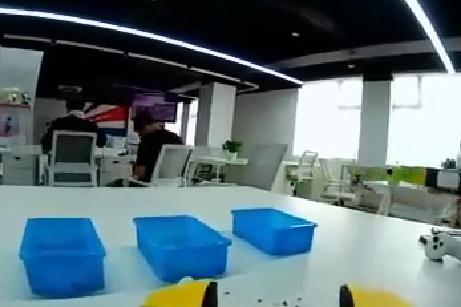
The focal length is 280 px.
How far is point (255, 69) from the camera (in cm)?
487.5
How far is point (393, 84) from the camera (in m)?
4.373
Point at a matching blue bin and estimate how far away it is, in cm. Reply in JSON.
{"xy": [274, 231], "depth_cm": 51.6}
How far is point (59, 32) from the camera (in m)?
3.164
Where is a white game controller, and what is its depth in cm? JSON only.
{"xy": [440, 245], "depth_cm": 48.8}
